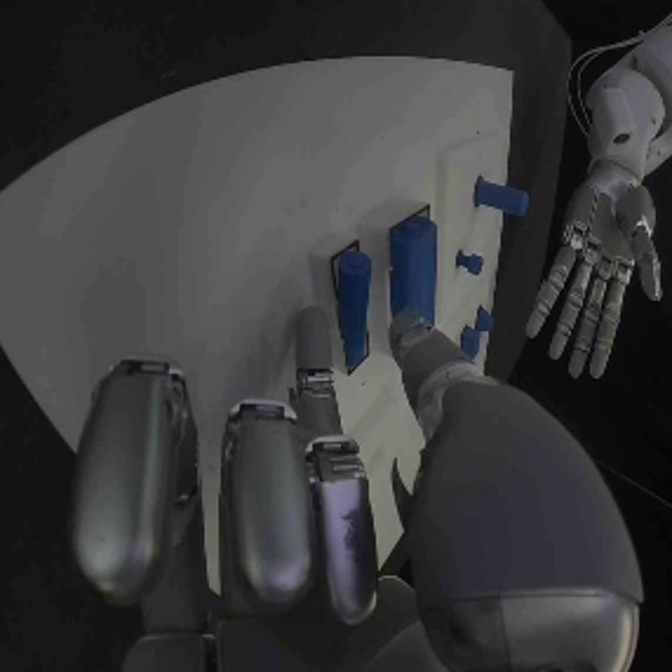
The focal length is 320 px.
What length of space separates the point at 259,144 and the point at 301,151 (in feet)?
0.07

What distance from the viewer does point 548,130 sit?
41.5 cm

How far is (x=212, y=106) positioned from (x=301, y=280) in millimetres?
73

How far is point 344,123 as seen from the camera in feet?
0.47

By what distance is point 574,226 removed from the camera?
27.9cm

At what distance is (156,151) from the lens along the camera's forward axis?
0.302 feet

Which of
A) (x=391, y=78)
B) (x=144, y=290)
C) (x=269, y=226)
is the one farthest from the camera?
(x=391, y=78)

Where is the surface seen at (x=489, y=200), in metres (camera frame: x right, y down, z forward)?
(0.121, -0.092, 0.231)

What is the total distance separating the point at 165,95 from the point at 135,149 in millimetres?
18

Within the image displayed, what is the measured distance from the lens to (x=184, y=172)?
0.331 feet

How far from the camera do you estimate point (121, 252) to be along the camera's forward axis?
0.301 ft

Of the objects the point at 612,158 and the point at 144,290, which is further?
the point at 612,158

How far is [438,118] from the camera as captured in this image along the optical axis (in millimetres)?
191

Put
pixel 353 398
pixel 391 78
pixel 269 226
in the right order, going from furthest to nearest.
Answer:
pixel 353 398
pixel 391 78
pixel 269 226

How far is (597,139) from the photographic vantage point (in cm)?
29.1

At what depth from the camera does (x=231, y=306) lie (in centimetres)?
12.7

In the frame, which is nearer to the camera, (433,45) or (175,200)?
(175,200)

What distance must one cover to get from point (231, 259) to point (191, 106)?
0.160 ft

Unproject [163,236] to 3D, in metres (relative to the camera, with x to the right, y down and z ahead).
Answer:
(-0.060, -0.029, 0.101)

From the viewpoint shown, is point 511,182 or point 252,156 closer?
point 252,156

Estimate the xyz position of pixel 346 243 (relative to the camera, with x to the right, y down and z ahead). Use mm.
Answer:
(5, -39, 164)

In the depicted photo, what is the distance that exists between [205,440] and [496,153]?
308 mm

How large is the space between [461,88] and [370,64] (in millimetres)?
102
